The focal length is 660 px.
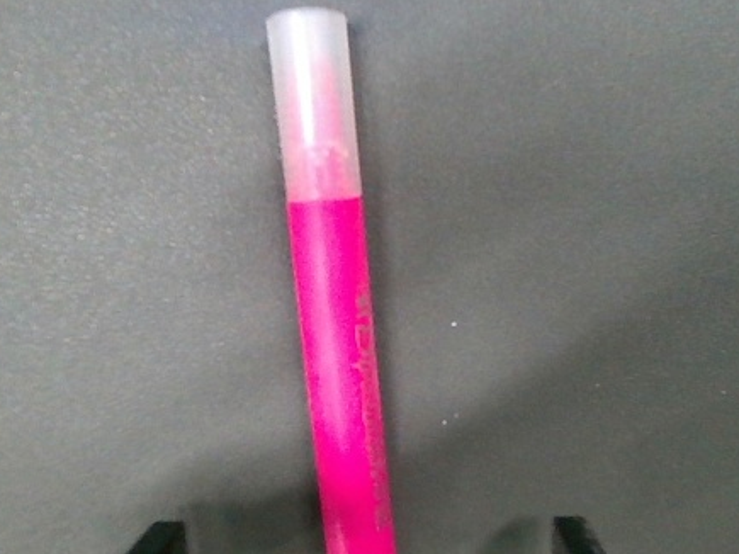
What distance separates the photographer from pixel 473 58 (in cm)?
14.0

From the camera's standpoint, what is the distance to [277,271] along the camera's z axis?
147mm

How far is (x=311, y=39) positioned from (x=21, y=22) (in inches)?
2.29

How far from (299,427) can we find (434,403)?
32mm

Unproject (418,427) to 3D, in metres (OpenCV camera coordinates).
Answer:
(0.012, 0.036, 0.153)

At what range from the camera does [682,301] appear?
149 millimetres

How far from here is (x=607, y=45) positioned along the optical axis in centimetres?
14.0

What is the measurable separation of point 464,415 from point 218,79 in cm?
9.2

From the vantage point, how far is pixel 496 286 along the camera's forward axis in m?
0.148

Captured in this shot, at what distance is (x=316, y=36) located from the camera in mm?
133

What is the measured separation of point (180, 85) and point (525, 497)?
0.122 m

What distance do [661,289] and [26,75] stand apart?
0.144 metres

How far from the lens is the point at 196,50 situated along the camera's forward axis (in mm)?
140

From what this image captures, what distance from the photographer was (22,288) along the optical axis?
14.7 cm

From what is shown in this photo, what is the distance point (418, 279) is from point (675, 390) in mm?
68

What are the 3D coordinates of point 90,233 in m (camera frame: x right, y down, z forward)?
(-0.059, -0.009, 0.145)

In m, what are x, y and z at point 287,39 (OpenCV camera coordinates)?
(-0.016, -0.046, 0.133)

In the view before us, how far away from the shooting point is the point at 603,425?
15.4 centimetres
